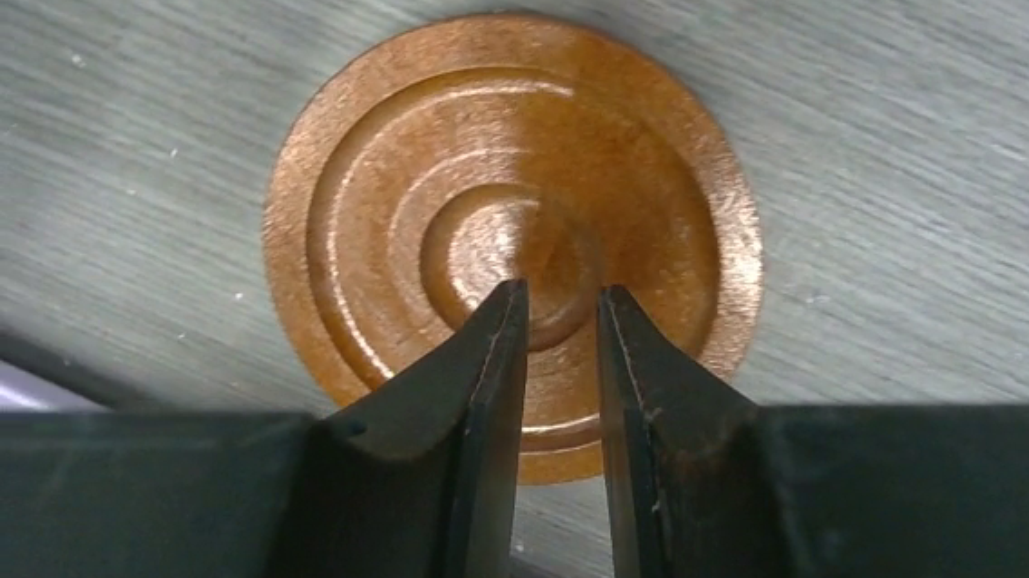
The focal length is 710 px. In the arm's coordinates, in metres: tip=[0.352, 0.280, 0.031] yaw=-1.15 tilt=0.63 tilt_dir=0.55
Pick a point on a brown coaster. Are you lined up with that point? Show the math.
Brown coaster: at (490, 149)
Spot straight below the gripper: (564, 281)
Gap right in the picture ≈ -0.015 m
Gap up in the picture ≈ 0.030 m
Picture right, in the arm's axes = (cos(yaw), sin(yaw)) = (cos(-1.15), sin(-1.15)) = (0.408, -0.913)
Picture up, in the arm's axes = (-sin(yaw), cos(yaw)) = (0.913, 0.408)
Move = gap right · picture right + gap up · picture up = -0.015 · (0.408, -0.913) + 0.030 · (0.913, 0.408) = (0.021, 0.026) m
Goal = tip + move = (0.352, 0.280) + (0.021, 0.026) = (0.373, 0.306) m
Distance to move = √(0.021² + 0.026²) = 0.033 m
Lined up (within 0.02 m)? 0.033 ≥ 0.02, so no
